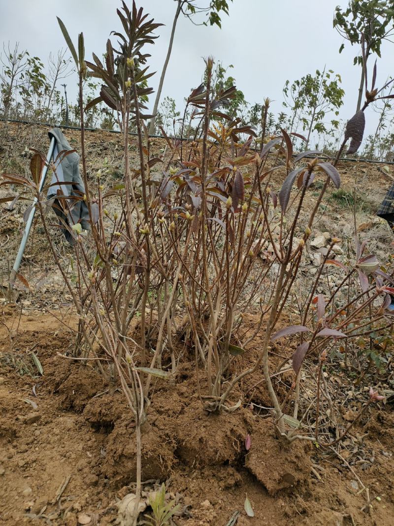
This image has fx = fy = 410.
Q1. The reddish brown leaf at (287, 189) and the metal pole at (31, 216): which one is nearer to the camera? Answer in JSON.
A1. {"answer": "reddish brown leaf"}

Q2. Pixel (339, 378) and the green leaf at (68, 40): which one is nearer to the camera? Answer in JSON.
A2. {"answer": "green leaf at (68, 40)"}

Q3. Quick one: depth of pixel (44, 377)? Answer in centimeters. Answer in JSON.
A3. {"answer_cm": 135.7}

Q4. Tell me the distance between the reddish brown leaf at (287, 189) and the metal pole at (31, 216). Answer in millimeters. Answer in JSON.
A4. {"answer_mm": 1984}

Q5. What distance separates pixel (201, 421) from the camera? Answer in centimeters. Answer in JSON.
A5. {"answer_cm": 107.8}

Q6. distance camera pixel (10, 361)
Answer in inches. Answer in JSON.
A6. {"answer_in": 55.5}

